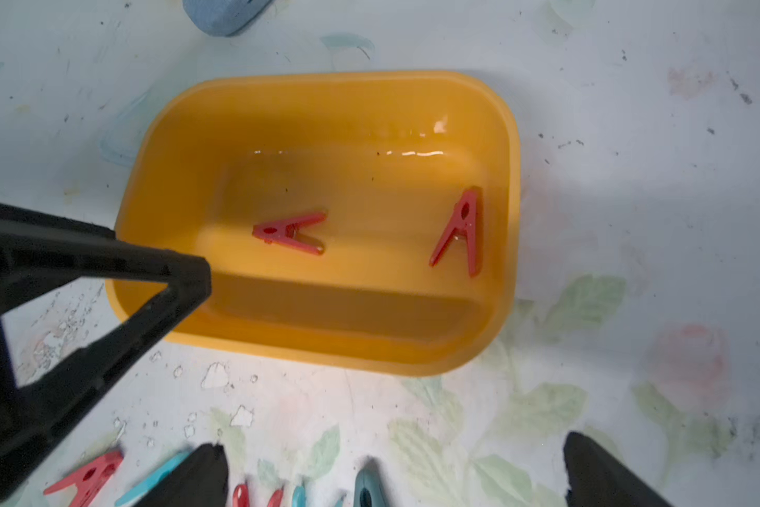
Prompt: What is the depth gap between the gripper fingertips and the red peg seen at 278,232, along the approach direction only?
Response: 18.2 cm

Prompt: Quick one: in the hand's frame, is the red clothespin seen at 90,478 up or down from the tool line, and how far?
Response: 15.9 cm down

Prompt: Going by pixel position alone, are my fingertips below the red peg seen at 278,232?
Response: yes

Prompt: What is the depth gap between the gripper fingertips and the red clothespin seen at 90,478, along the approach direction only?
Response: 9.4 cm

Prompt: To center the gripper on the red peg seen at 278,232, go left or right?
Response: left

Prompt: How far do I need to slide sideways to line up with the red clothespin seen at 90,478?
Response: 21.2 cm to the left

